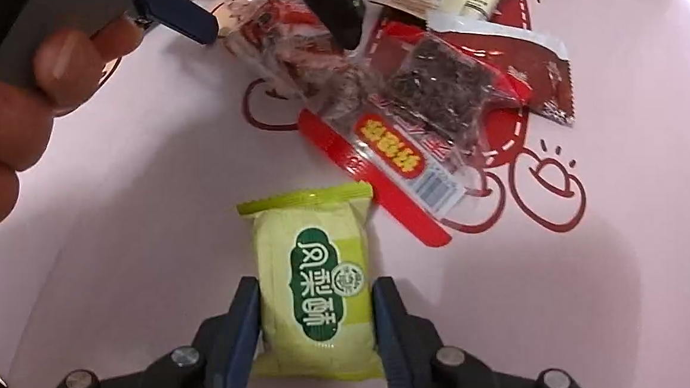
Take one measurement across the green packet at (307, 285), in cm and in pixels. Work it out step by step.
True size: about 3.5 cm
Opposite edges: (261, 290), (369, 280)
Size in pixels = sqrt((369 - 261)^2 + (290 - 280)^2) = 108 px
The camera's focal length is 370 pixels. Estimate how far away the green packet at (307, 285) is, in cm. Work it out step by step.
Distance = focal length * true size / size in pixels = 370 * 3.5 / 108 = 12.0 cm
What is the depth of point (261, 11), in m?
0.16
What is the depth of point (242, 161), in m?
0.16
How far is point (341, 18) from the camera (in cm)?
13.2
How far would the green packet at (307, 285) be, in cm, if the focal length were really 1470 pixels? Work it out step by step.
Distance = focal length * true size / size in pixels = 1470 * 3.5 / 108 = 47.6 cm
